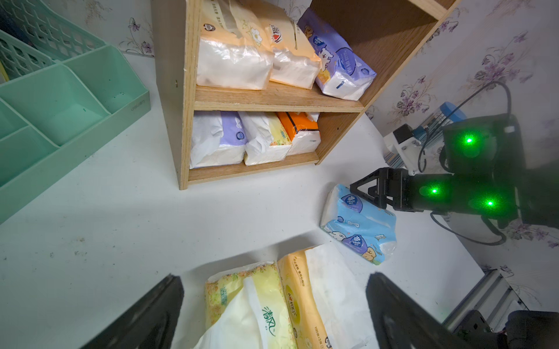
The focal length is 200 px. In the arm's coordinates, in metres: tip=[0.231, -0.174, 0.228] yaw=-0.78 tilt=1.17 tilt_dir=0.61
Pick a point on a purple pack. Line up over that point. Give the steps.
Purple pack: at (346, 75)
Going straight down, the gripper lands at: (215, 313)
Offset right in the picture ≈ 0.118 m
Offset up in the picture ≈ 0.277 m
Picture right, in the arm's axes = (cos(yaw), sin(yaw)) = (cos(-0.78), sin(-0.78)) = (0.711, -0.703)
Picture up, in the arm's axes = (-sin(yaw), cos(yaw)) = (0.703, 0.711)
Move = offset right · picture right + offset up · picture up = 0.118 · (0.711, -0.703) + 0.277 · (0.703, 0.711) = (0.279, 0.114) m
New position = tip + move = (0.231, -0.174) + (0.279, 0.114) = (0.510, -0.060) m
Distance to move = √(0.279² + 0.114²) = 0.301 m
Lined up before moving (within 0.02 m)? 0.301 ≥ 0.02, so no
